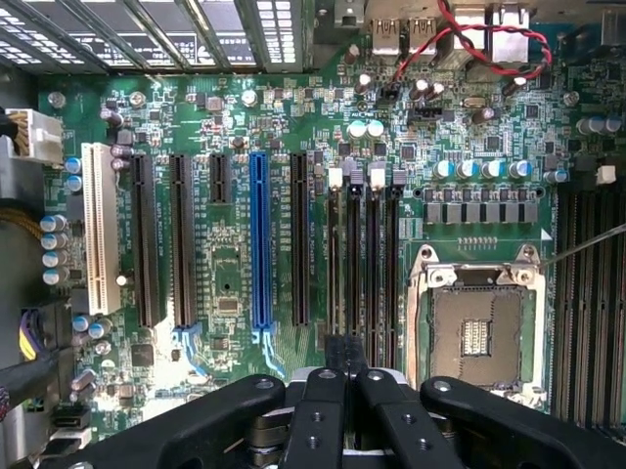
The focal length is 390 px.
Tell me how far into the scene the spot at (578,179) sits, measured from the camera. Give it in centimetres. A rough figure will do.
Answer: The spot at (578,179) sits about 20 cm away.
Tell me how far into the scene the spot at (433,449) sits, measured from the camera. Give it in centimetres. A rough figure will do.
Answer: The spot at (433,449) sits about 7 cm away.
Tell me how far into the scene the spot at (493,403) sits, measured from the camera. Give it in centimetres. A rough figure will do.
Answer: The spot at (493,403) sits about 9 cm away.
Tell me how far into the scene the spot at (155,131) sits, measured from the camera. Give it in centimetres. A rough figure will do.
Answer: The spot at (155,131) sits about 20 cm away.
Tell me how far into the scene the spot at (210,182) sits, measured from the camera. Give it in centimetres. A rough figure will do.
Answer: The spot at (210,182) sits about 20 cm away.
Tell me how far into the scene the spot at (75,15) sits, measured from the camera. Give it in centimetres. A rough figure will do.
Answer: The spot at (75,15) sits about 14 cm away.
